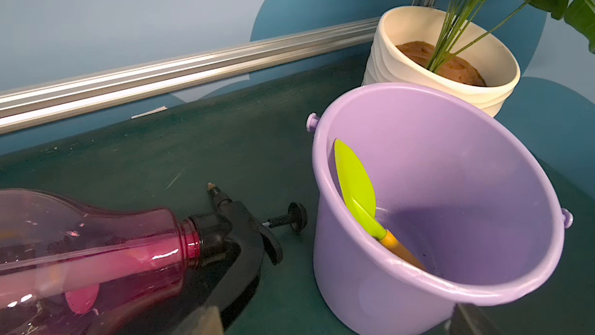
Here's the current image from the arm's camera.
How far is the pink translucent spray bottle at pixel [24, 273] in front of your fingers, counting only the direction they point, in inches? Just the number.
3.3
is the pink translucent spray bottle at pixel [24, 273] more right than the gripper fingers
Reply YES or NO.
NO
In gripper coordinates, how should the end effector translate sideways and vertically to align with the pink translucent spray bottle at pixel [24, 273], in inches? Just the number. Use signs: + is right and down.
(-7.8, 3.3)
